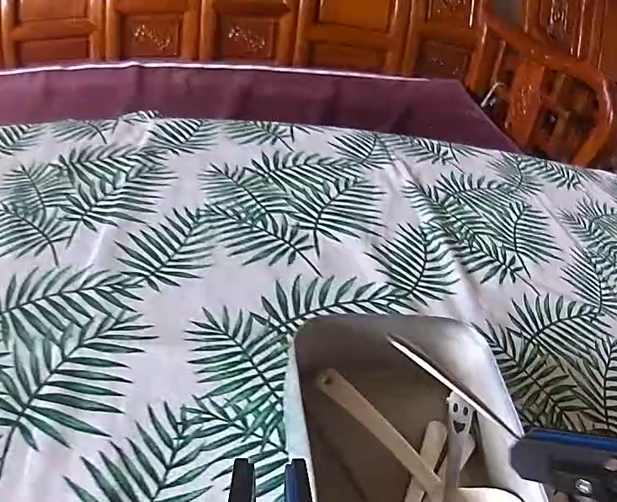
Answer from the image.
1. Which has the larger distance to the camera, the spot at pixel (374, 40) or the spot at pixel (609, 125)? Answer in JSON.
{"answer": "spot at pixel (374, 40)"}
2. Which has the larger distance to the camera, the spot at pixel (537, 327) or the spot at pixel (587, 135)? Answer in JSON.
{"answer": "spot at pixel (587, 135)"}
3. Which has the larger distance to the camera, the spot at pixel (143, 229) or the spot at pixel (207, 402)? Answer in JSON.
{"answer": "spot at pixel (143, 229)"}
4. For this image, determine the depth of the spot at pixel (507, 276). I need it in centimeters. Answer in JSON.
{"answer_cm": 45.3}
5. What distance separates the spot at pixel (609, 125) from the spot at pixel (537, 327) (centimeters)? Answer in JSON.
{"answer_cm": 54.9}
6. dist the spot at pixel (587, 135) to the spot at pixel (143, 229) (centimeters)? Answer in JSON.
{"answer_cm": 77.9}
